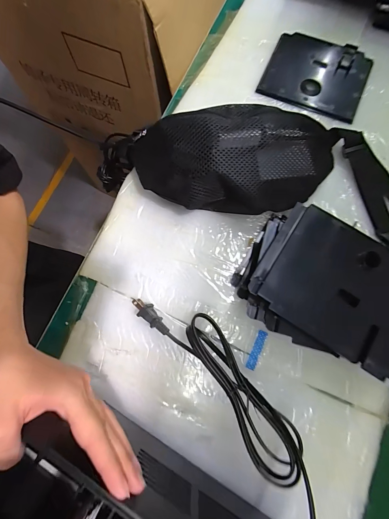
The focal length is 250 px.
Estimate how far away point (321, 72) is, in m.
0.39
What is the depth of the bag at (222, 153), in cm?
32.7
